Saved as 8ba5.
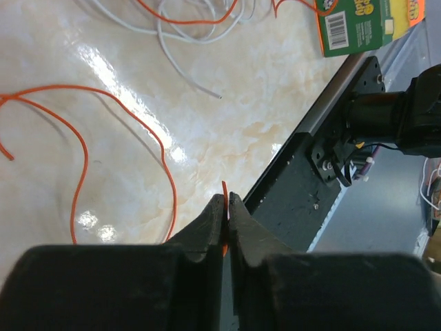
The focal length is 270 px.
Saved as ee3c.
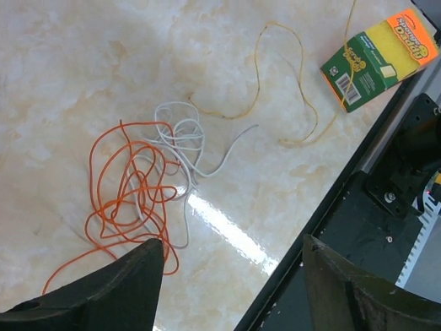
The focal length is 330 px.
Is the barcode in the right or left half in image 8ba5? right
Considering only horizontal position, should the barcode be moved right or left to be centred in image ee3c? left
